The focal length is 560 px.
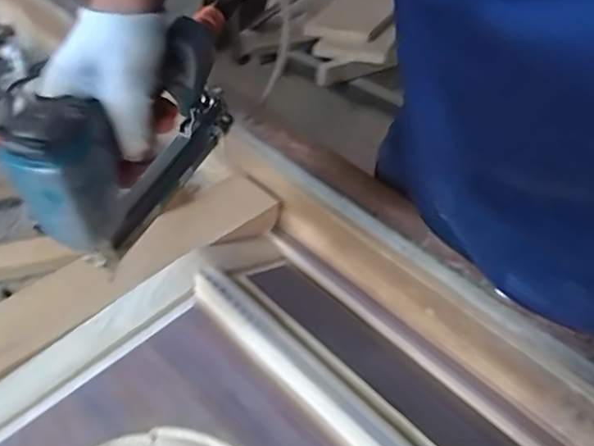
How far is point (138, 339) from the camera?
19.87 inches

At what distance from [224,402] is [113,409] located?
0.10 m

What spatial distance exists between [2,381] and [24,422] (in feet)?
0.14

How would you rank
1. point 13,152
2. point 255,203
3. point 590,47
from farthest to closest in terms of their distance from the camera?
point 255,203, point 13,152, point 590,47

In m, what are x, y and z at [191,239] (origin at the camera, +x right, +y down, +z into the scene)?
(-0.113, 0.018, 0.583)

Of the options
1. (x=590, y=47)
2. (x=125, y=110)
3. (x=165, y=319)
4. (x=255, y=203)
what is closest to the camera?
(x=590, y=47)

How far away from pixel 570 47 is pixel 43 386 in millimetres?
450

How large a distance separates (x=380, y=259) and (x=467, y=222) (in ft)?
0.75

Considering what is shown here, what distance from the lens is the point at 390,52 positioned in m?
1.70

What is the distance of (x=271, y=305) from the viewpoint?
562mm

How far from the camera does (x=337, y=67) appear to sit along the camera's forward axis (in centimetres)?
169.7

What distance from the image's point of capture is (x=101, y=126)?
13.96 inches

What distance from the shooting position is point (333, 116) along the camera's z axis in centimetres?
197.2

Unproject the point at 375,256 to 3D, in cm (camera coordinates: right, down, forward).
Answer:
(7.6, 3.5, 61.0)

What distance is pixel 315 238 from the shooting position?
648 mm

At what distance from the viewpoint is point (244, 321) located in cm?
52.5

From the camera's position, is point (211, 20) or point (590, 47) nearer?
point (590, 47)

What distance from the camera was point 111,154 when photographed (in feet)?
1.21

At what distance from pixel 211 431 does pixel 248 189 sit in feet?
0.95

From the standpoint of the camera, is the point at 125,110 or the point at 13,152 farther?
the point at 125,110

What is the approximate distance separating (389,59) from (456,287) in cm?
124.8

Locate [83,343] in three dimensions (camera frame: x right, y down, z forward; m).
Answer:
(-0.199, 0.113, 0.491)
